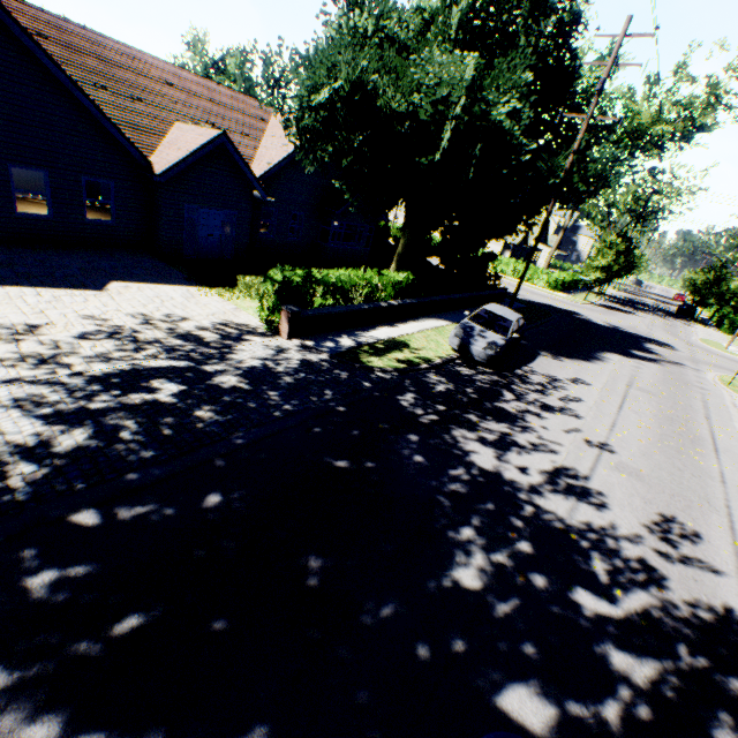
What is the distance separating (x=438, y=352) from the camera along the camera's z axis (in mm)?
13094

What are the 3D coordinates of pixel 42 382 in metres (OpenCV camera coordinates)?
(-6.02, 0.24, 6.79)

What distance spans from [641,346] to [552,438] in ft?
61.9

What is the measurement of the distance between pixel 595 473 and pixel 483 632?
5555 millimetres

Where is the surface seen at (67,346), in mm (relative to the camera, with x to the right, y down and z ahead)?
(-6576, -490, 8047)

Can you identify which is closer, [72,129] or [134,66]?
[72,129]

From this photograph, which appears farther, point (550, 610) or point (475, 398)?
point (475, 398)

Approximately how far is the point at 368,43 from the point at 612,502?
19151mm

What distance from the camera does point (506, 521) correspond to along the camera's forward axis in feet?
21.0

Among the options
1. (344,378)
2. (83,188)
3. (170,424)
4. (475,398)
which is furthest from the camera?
(83,188)

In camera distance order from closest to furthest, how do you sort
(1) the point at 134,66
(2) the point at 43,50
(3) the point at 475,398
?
(3) the point at 475,398, (2) the point at 43,50, (1) the point at 134,66

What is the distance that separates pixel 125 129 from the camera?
14758 mm

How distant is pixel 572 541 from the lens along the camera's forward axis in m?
6.36

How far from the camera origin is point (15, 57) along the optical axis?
11289mm

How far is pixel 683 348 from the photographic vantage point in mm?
26203

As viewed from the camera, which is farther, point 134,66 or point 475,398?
point 134,66

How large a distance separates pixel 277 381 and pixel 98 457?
3862 millimetres

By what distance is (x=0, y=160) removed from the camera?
39.3ft

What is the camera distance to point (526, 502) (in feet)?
23.0

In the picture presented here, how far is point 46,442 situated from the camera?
5.50 meters

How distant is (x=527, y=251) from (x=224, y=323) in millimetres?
58023

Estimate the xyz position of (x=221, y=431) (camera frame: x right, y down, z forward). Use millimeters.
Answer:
(-2668, 1140, 6695)

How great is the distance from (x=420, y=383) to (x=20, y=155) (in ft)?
49.7
